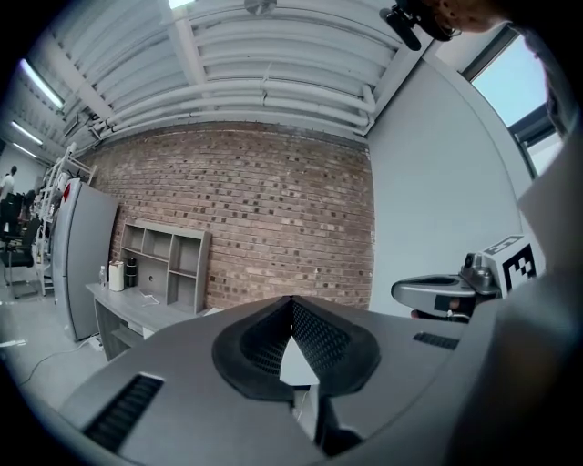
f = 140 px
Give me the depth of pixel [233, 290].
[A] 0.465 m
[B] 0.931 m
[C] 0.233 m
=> B
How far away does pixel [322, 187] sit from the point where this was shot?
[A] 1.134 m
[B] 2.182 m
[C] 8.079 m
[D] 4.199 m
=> A
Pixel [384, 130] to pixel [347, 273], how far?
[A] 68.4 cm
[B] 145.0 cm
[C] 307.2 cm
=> B
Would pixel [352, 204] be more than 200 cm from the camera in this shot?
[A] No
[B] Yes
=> A
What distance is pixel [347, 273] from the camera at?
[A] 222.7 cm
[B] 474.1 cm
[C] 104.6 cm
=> C
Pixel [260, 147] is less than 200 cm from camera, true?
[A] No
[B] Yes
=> B
